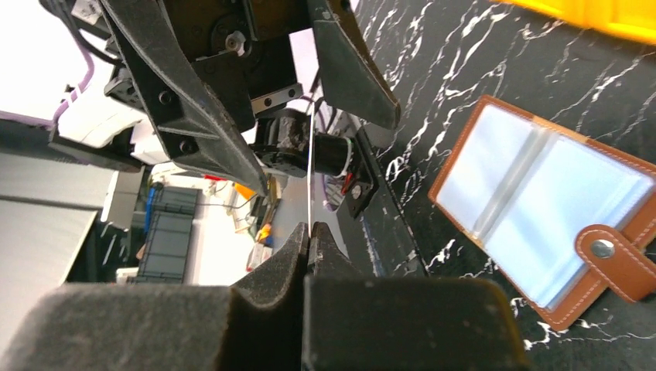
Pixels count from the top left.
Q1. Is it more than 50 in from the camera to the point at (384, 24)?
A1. No

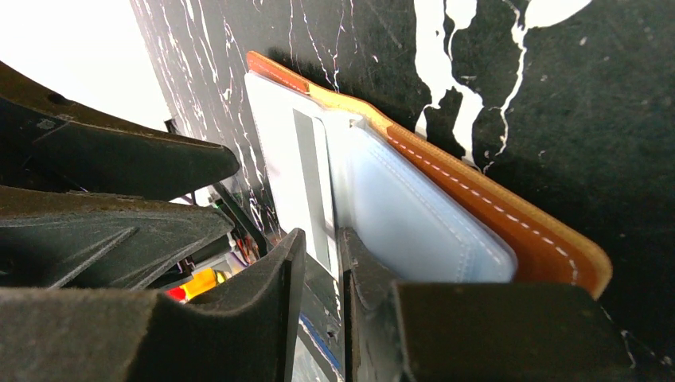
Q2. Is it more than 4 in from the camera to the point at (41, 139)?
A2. Yes

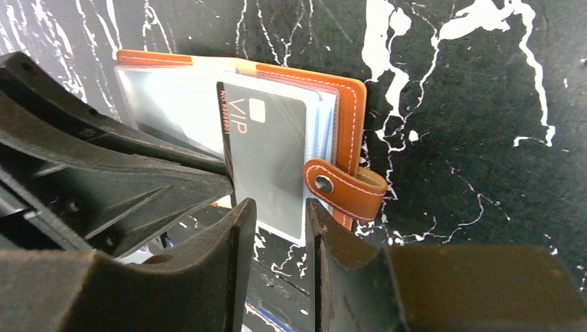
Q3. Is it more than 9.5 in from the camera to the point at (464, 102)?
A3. No

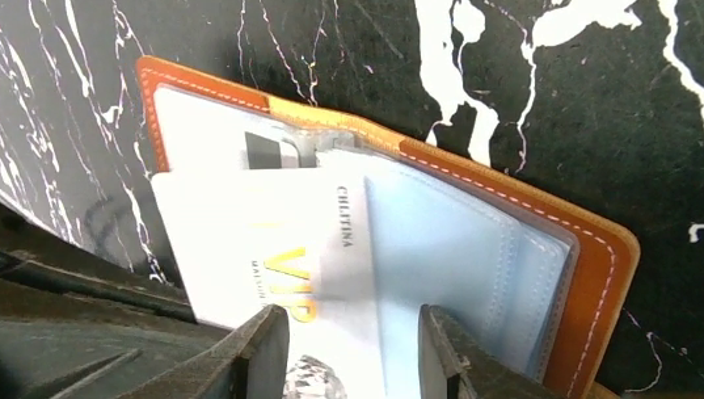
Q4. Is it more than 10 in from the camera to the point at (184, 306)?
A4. No

